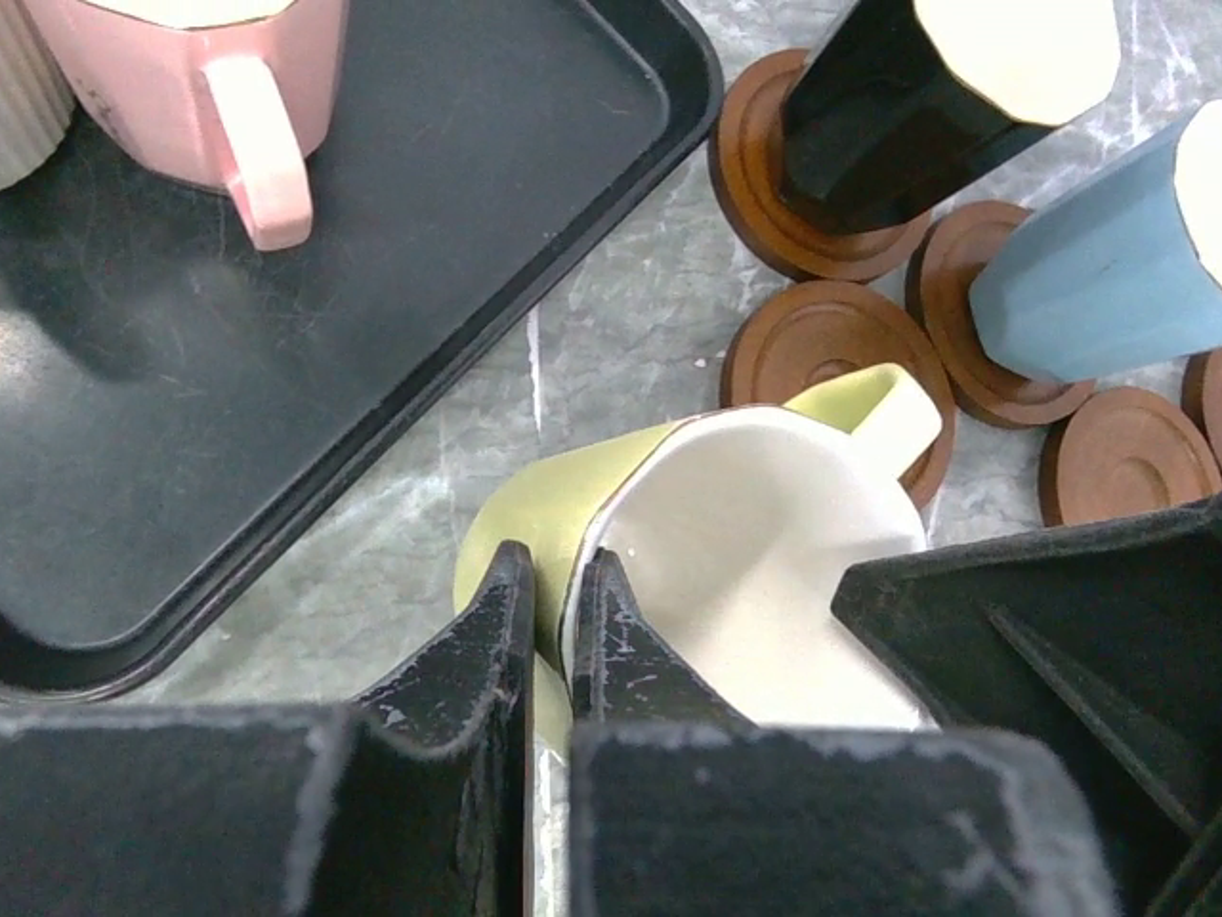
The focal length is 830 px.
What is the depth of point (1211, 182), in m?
0.276
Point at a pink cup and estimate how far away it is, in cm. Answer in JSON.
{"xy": [201, 75], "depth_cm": 19.6}
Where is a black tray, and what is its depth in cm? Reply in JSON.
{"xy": [105, 390], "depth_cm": 26.5}
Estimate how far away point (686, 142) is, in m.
0.326
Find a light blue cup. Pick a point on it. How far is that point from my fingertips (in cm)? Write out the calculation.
Where the fingertips would meet: pixel (572, 560), depth ≈ 14.9 cm
Light blue cup: pixel (1100, 300), depth ≈ 30.5 cm
Ahead = object depth − fingertip depth = 30.5 − 14.9 = 15.6 cm
Right of the fingertips ≈ 19.0 cm
Down from the fingertips ≈ -7.8 cm
Total distance = √(ahead² + right² + down²) = √(15.6² + 19.0² + (-7.8)²) = 25.8 cm
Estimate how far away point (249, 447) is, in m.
0.276
